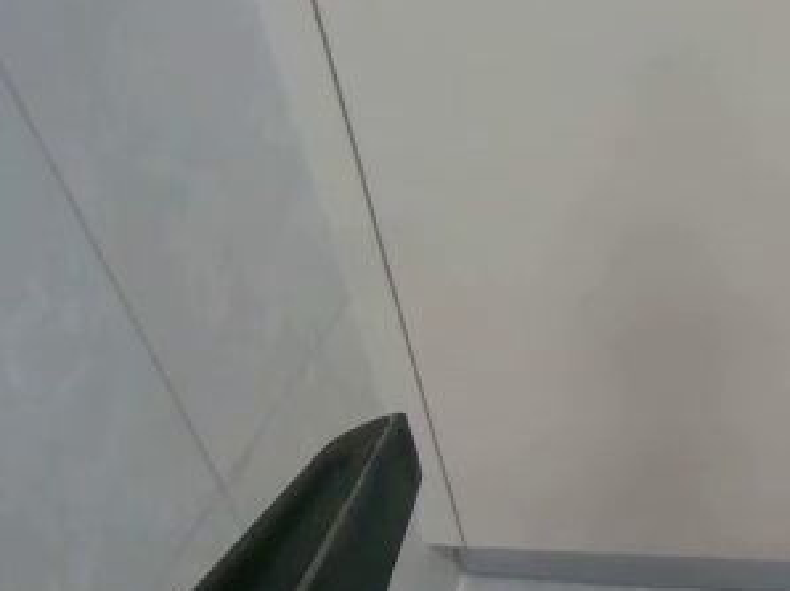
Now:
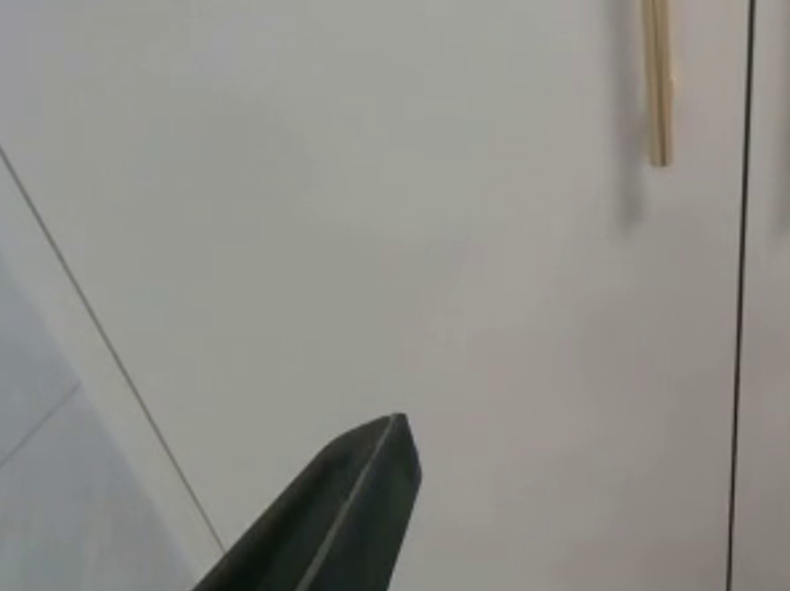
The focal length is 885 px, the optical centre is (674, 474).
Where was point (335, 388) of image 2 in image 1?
[584, 291]
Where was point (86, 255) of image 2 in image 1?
[391, 170]
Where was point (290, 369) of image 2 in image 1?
[547, 274]
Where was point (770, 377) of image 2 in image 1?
out of view
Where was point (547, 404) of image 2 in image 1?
[771, 303]
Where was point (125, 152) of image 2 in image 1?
[451, 74]
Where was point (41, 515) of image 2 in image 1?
[328, 404]
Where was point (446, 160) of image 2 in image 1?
[729, 78]
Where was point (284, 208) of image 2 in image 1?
[578, 123]
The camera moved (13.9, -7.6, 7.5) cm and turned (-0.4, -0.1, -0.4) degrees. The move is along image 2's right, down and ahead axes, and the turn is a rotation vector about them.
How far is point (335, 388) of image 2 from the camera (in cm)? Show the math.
Match in image 1: (584, 291)
Lens distortion: small
Without the rotation = (584, 291) rotated by (0.4, 0.1, 0.4) degrees = (587, 284)
Parallax in x = 587 - 335 = 252 px
Pixels from centre = 587 - 674 = -87 px
Depth = (focal length * move right - pixels from centre * move ahead) / parallax = (885 * 13.9 - (-87) * 7.5) / 252 = (12301.5 - (-652.5)) / 252 = 12954 / 252 = 51.4 cm
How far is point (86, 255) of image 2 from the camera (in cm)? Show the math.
Match in image 1: (391, 170)
Lens distortion: small
Without the rotation = (391, 170) rotated by (0.4, 0.1, 0.4) degrees = (394, 161)
Parallax in x = 394 - 86 = 308 px
Pixels from centre = 394 - 674 = -280 px
Depth = (focal length * move right - pixels from centre * move ahead) / parallax = (885 * 13.9 - (-280) * 7.5) / 308 = (12301.5 - (-2100)) / 308 = 14401.5 / 308 = 46.8 cm
